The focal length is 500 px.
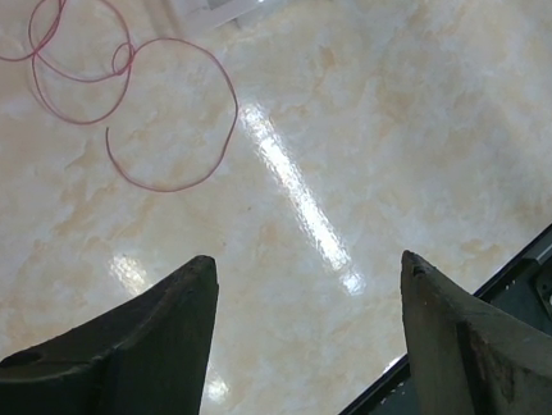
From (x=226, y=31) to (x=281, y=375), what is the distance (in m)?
0.292

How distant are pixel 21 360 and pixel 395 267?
42.0 cm

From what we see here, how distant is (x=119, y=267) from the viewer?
384mm

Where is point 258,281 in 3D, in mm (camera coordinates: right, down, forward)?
(-15, 61, 422)

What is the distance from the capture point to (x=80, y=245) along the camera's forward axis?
0.374 meters

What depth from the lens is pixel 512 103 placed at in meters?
0.508

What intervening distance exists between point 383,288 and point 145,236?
22.1 cm

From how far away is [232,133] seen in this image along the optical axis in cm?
40.8

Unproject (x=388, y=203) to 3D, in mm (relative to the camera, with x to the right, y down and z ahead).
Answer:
(105, -4, 462)

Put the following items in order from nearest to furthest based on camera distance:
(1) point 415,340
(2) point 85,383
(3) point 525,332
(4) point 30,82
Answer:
(2) point 85,383
(3) point 525,332
(1) point 415,340
(4) point 30,82

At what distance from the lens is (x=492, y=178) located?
0.503 meters

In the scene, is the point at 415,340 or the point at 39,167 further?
the point at 39,167

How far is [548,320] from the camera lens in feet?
1.745

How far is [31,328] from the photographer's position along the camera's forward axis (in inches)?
14.38

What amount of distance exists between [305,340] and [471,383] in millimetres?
369

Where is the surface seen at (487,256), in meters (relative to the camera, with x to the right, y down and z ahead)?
(0.218, 0.051, 0.505)

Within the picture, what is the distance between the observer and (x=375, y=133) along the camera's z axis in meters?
0.453

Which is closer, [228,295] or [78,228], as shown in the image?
[78,228]

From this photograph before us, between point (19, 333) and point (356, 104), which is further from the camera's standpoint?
point (356, 104)

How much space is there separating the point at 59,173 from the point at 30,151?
2.4cm

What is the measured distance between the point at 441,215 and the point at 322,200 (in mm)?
130

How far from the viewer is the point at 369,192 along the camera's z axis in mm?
454

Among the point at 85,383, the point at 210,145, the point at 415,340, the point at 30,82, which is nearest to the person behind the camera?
the point at 85,383
